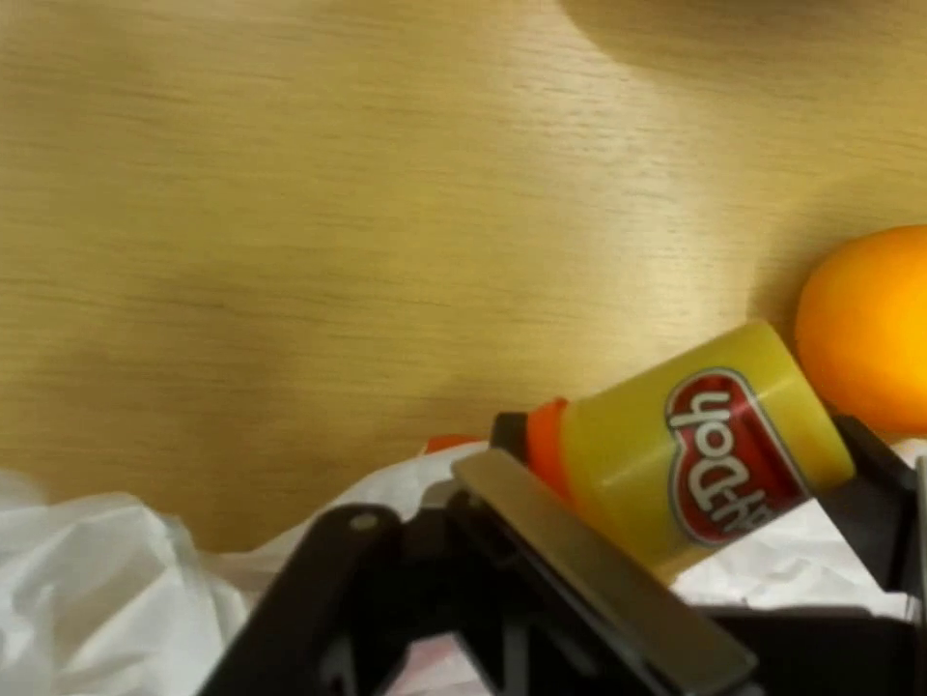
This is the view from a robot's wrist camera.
Depth of the container from the viewer?
[A] 21 cm [B] 14 cm
Answer: B
Depth of the red label from the viewer?
[A] 3 cm [B] 13 cm [C] 2 cm [D] 7 cm
Answer: B
Jaw opening for the red label? (Unit: cm) No need to be exact.
Answer: 2 cm
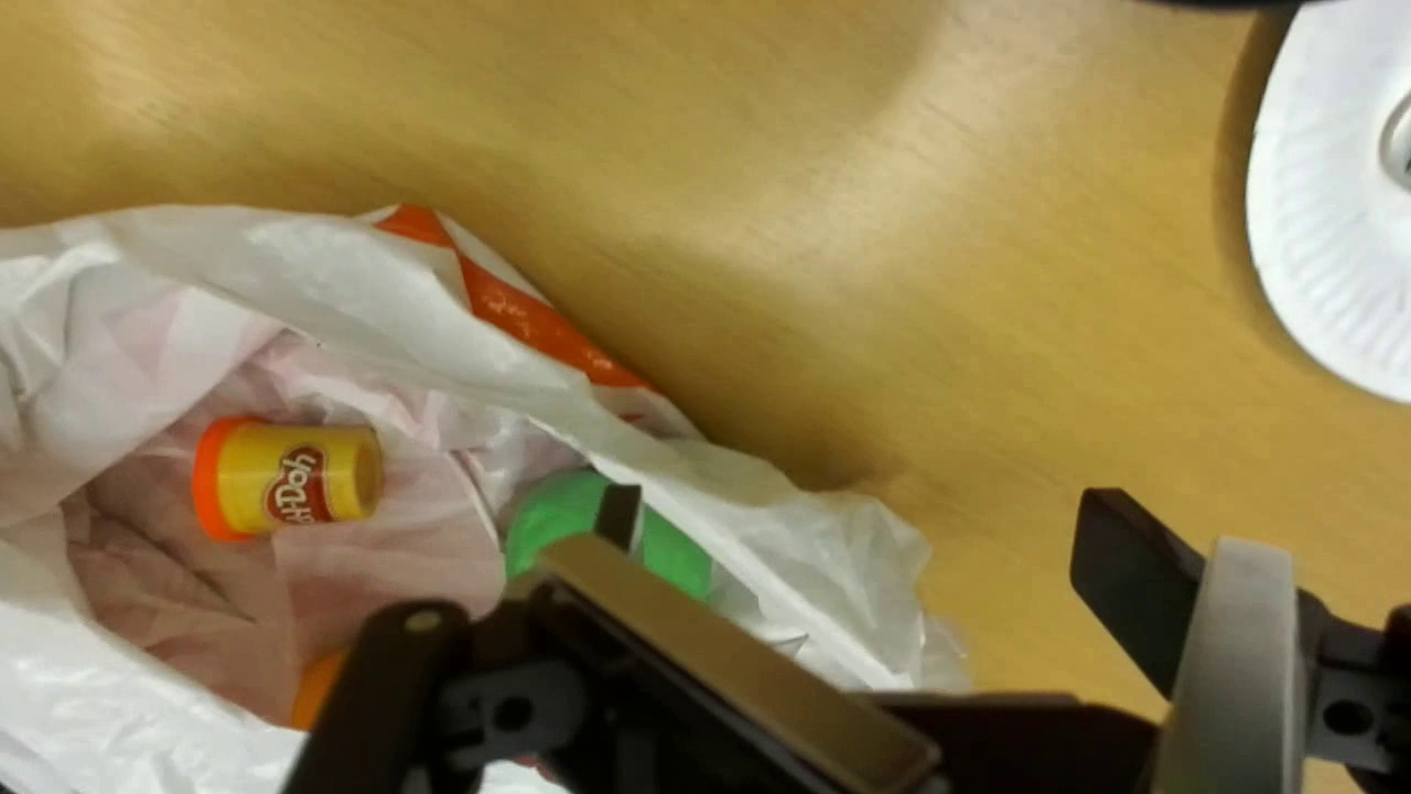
Depth of the yellow container from the viewer?
[A] 31 cm [B] 98 cm [C] 55 cm
Answer: A
Jaw opening for the yellow container?
[A] 8 cm [B] 2 cm [C] 4 cm
Answer: C
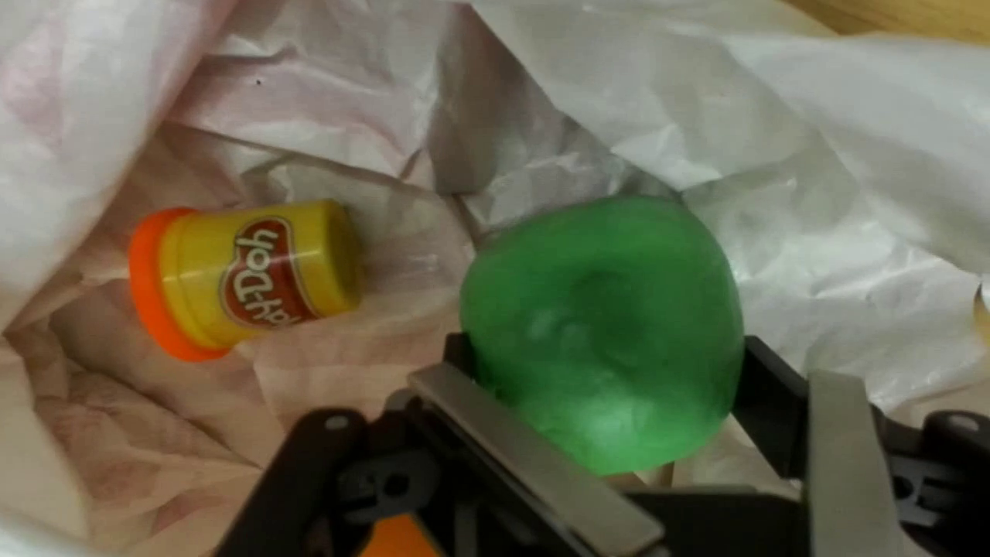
Depth of the yellow container from the viewer?
[A] 17 cm [B] 33 cm
Answer: A
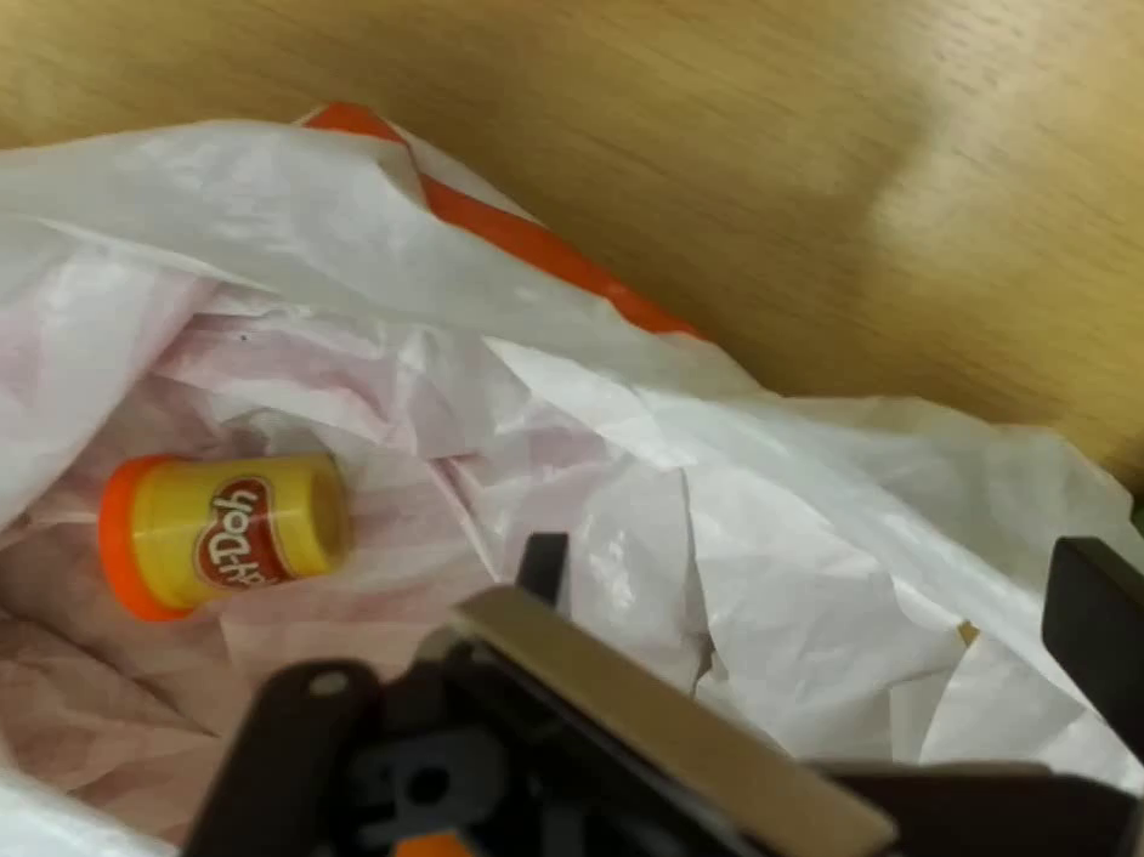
Depth of the yellow container from the viewer?
[A] 26 cm [B] 11 cm [C] 7 cm [D] 17 cm
Answer: A
